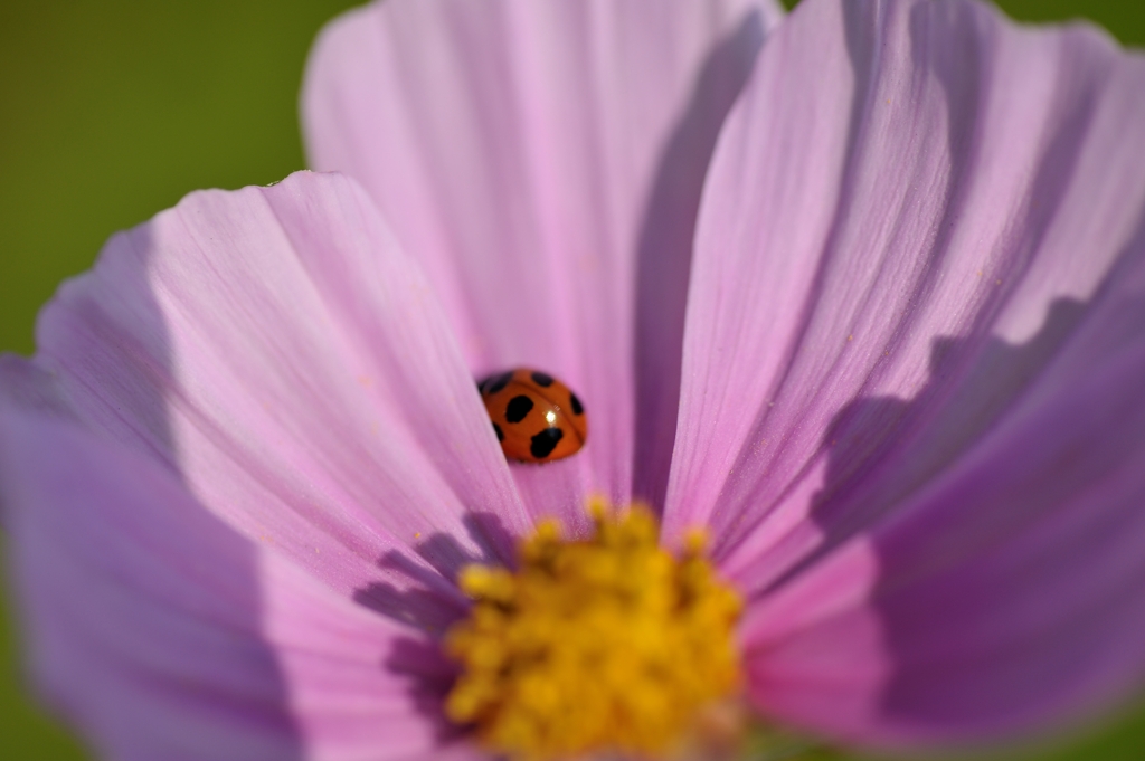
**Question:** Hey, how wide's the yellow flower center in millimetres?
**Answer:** ~12 millimetres.

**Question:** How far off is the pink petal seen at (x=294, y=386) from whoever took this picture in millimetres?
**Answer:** ~78 millimetres.

